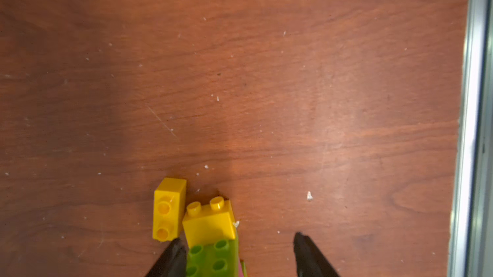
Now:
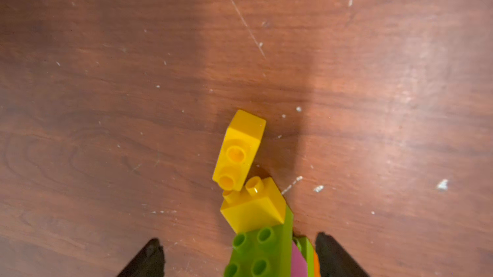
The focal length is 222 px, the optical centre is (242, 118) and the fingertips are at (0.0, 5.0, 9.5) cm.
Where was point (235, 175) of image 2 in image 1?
[168, 226]
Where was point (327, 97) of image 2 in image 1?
[222, 154]
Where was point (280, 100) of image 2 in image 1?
[192, 163]
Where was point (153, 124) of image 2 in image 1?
[96, 207]
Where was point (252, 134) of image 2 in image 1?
[174, 190]
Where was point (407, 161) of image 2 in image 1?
[284, 185]
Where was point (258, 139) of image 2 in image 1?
[178, 192]
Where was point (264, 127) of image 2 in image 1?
[185, 185]
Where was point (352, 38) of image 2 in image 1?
[225, 117]
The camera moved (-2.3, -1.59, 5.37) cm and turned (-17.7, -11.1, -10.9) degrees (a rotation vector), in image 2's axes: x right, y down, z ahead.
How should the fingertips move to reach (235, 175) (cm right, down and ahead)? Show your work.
Same point in image 1: (168, 226)
Lens distortion: small, but non-square pixels can throw off triangulation
Depth by eye: about 11.2 cm
Right of the camera: about -0.4 cm
Down from the camera: about 2.7 cm
Offset = (right, down, depth) - fingertips = (-0.4, 2.7, 11.2) - (0.0, 5.0, 9.5) = (-0.4, -2.3, 1.7) cm
Between the fingers? no
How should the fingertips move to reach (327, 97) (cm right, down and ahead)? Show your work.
Same point in image 1: (222, 154)
Lens distortion: small
With the camera's turn undone = (222, 154) rotated by (17.7, 11.1, 10.9) degrees = (265, 85)
Disparity in x = 265 - 327 = -62 px
Pixels from centre = 265 - 242 = 23 px
Depth = (focal length * move right - pixels from centre * move ahead) / disparity = (222 * (-2.3) - 23 * 5.37) / (-62) = (-510.6 - 123.51) / (-62) = -634.11 / (-62) = 10.2 cm
Right of the camera = (x - centre x) * depth / focal length = (327 - 242) * 10.2 / 222 = 3.9 cm
Down from the camera = (y - centre y) * depth / focal length = (97 - 118) * 10.2 / 222 = -1.0 cm
Offset = (right, down, depth) - fingertips = (3.9, -1.0, 10.2) - (0.0, 5.0, 9.5) = (3.9, -6.0, 0.7) cm
Between the fingers? no
